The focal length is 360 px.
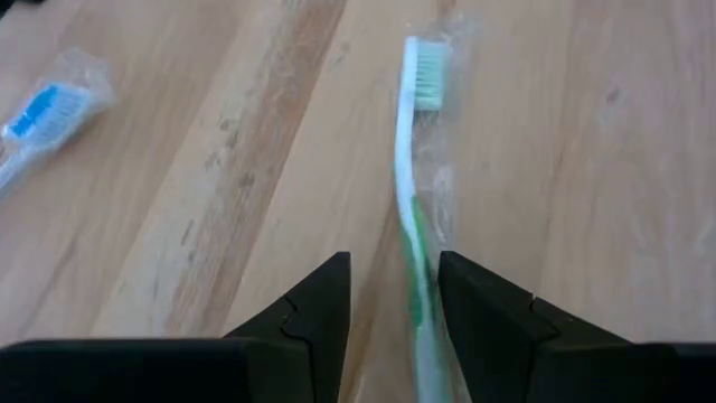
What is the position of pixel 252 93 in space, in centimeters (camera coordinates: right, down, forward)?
(-4.5, -4.6, 15.0)

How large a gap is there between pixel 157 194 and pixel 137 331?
0.050m

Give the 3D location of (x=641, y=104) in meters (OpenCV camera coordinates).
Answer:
(0.099, -0.035, 0.125)

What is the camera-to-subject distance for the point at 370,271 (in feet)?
0.385

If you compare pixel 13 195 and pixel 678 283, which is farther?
pixel 13 195

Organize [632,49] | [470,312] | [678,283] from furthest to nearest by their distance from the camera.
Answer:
1. [632,49]
2. [678,283]
3. [470,312]

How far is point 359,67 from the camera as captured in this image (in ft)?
0.482

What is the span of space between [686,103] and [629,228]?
0.052 metres

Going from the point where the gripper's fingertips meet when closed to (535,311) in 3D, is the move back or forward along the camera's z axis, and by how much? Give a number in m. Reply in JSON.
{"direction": "back", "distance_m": 0.042}

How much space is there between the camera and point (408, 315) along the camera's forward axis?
0.111 meters

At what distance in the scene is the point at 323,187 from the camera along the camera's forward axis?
130 mm

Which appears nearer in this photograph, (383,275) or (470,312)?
(470,312)

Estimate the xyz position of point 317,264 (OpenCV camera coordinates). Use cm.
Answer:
(-1.4, 2.0, 12.0)

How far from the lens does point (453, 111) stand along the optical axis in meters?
0.134

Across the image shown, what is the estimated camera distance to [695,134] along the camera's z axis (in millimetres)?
119

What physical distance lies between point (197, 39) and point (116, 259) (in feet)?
0.337

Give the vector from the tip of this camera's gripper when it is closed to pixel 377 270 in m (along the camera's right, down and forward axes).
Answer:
(-0.005, 0.003, 0.008)

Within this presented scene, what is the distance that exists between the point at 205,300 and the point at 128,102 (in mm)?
99

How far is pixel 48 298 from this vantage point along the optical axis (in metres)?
0.129

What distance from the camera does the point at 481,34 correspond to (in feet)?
0.475

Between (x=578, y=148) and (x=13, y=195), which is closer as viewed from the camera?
(x=578, y=148)

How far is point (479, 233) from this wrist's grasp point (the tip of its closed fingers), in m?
0.031

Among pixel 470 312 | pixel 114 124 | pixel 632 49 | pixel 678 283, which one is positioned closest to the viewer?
pixel 470 312

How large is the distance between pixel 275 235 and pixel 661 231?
123 mm

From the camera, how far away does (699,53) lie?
0.129m

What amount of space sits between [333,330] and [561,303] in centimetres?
7.3

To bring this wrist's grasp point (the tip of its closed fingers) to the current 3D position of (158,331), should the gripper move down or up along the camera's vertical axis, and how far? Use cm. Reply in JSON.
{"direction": "down", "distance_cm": 2.4}
